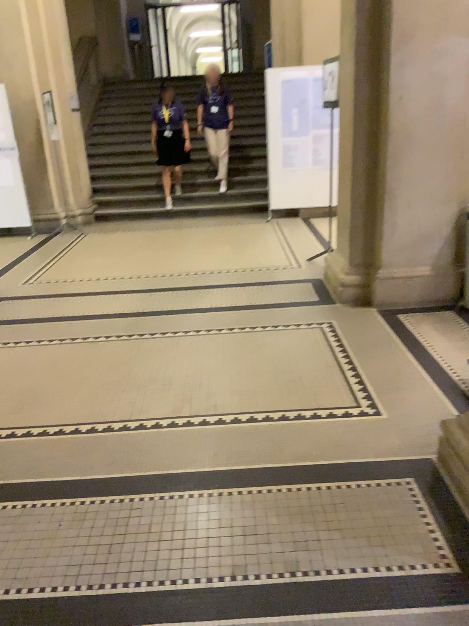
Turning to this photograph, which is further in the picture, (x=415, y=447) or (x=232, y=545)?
(x=415, y=447)

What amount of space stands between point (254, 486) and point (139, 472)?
1.68ft

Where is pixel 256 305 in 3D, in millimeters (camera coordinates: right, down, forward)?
(185, -4, 4184)

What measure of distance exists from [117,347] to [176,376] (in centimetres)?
66

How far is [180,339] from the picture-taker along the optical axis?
3.63 m

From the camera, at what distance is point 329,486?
2.12 m

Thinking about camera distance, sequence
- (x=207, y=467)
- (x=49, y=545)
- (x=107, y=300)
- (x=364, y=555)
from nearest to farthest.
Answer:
(x=364, y=555)
(x=49, y=545)
(x=207, y=467)
(x=107, y=300)

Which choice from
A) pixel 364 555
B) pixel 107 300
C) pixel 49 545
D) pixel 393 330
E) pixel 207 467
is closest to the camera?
pixel 364 555

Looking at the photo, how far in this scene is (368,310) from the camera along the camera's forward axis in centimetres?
394

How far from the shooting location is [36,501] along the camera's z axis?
2.13 metres

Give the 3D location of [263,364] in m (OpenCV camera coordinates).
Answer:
(0.19, 0.36, 3.19)

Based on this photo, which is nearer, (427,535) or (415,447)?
(427,535)

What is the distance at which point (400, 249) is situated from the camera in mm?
3830

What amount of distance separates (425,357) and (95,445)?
6.49 ft

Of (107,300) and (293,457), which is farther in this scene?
(107,300)

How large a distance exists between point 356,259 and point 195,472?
2.37 meters

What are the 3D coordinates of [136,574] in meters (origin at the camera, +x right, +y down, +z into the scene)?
(-0.33, 0.90, 1.75)

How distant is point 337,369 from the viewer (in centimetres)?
307

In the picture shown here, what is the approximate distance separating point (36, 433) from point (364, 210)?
107 inches

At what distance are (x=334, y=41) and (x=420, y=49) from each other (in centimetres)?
99

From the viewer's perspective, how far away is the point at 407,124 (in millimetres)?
3547

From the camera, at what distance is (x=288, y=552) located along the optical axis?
181cm

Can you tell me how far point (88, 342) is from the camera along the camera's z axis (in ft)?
12.0
